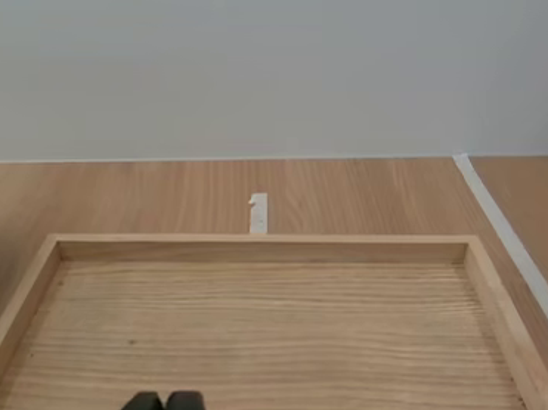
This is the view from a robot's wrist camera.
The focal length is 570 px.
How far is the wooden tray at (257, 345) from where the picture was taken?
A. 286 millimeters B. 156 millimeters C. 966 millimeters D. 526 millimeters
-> A
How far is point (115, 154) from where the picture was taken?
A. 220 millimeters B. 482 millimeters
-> B
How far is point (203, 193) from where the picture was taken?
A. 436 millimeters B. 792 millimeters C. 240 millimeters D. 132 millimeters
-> A
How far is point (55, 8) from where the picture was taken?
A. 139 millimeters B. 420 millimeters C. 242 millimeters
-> B
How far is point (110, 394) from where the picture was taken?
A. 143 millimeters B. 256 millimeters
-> B
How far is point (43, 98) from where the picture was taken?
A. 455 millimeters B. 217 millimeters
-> A
